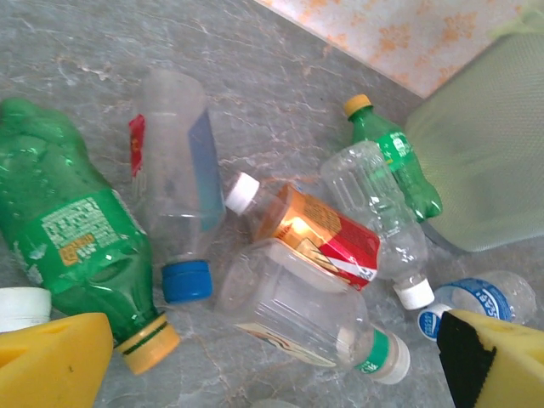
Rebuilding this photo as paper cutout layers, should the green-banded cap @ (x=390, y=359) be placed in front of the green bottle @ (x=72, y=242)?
no

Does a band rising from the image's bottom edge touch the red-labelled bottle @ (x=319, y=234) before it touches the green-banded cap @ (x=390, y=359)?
no

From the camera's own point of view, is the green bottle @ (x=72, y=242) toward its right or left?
left

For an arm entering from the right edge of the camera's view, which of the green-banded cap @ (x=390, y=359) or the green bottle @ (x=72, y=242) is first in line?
the green-banded cap

